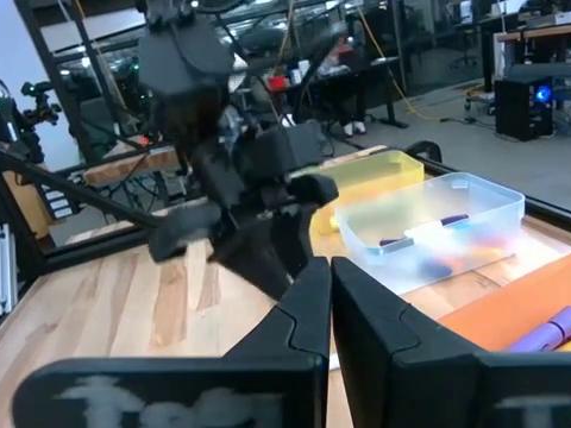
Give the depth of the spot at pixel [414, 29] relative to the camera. Roughly 450.5 cm from the viewpoint.
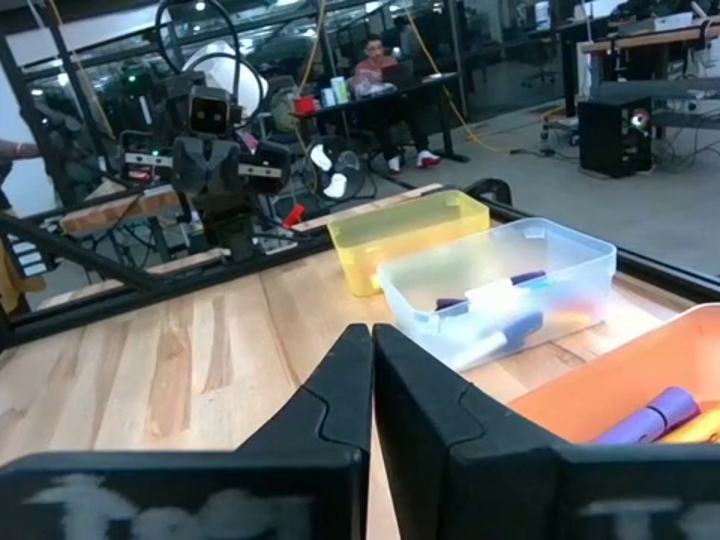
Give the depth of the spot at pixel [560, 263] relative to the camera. Roughly 48.3 cm from the viewpoint.
